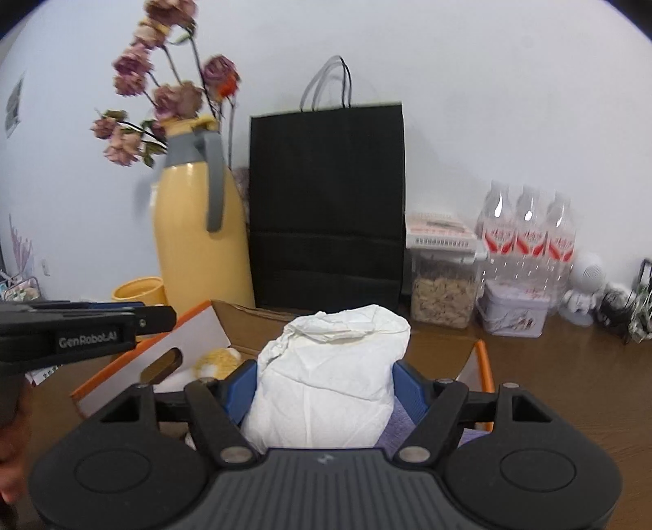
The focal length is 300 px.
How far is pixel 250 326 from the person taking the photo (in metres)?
0.370

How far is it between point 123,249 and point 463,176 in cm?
92.0

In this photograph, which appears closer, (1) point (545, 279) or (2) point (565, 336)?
(2) point (565, 336)

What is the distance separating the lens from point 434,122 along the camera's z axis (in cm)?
44.5

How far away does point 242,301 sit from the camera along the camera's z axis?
0.434 metres

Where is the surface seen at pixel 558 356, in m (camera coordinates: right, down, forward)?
(0.339, 0.092, 0.343)

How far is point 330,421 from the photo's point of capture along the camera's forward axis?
0.119m

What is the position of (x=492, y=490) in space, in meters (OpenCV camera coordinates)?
(0.031, 0.036, 0.041)

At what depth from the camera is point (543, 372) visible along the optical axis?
0.319m

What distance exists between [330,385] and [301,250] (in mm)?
377

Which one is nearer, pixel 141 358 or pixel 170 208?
pixel 141 358

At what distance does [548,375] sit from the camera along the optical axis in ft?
1.017

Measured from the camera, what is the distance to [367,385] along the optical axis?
129 millimetres

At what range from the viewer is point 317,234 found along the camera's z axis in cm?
47.1

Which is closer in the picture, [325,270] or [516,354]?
[516,354]

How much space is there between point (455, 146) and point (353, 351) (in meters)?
0.470

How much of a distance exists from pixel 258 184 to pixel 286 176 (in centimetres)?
5.1

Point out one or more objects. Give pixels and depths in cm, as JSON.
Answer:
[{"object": "bottle labels", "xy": [528, 243], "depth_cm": 42.6}]
